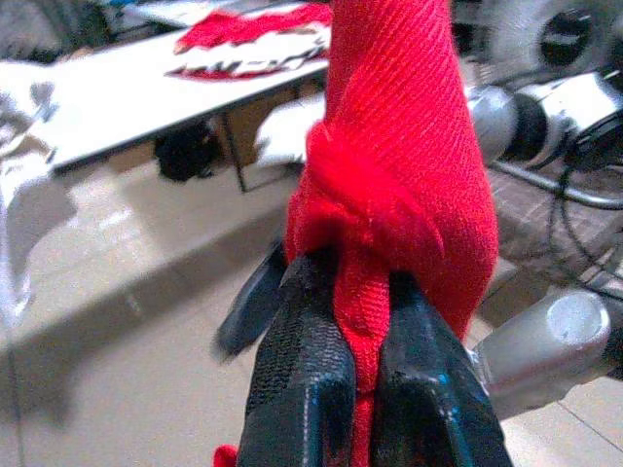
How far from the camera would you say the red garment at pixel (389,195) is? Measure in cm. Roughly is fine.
Around 7 centimetres.

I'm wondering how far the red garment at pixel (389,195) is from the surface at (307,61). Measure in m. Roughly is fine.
Estimated: 0.89 metres.

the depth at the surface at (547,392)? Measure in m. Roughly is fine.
Maybe 0.40 metres.

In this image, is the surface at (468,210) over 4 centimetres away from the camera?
Yes

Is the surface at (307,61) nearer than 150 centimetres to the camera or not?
Yes

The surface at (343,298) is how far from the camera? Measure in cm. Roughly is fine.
Estimated at 6 centimetres.

